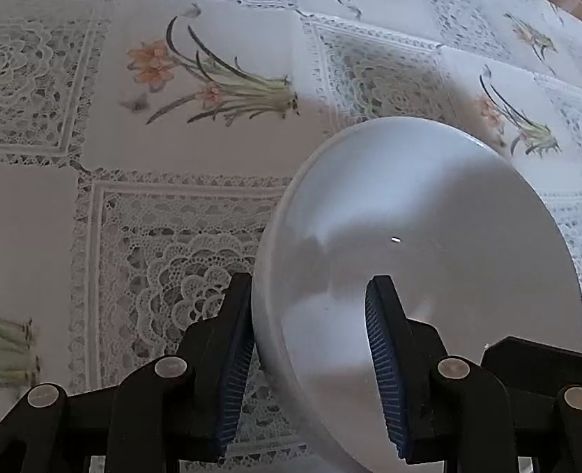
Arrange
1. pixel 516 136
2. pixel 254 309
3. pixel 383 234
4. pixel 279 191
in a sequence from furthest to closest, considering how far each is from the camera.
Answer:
pixel 516 136
pixel 279 191
pixel 383 234
pixel 254 309

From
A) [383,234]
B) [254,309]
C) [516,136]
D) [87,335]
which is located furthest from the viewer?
[516,136]

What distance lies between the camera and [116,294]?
131 mm

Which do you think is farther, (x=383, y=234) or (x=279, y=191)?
(x=279, y=191)

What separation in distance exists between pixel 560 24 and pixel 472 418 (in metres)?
0.489

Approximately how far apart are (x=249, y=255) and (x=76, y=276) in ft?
0.199

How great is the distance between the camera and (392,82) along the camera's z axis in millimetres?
218

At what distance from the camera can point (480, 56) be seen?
0.267m

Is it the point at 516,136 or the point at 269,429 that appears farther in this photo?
the point at 516,136

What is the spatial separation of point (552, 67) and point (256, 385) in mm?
358

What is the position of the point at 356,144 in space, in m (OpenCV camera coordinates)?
(0.019, -0.026, 0.121)

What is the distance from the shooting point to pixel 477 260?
5.92 inches

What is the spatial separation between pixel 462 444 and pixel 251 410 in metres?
0.083

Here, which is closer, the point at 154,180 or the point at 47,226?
the point at 47,226

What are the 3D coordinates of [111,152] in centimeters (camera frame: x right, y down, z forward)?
(-6.7, -3.0, 14.8)

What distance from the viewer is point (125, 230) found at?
5.49 inches

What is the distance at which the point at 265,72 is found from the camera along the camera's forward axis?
0.188 metres

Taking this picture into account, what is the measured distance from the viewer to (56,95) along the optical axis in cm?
14.8

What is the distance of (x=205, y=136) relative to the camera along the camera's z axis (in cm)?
16.4

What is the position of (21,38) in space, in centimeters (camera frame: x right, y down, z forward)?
(-12.3, -8.3, 15.0)

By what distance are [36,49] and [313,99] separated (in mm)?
131

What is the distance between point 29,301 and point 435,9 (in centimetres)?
31.2

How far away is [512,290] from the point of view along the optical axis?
14.6 cm
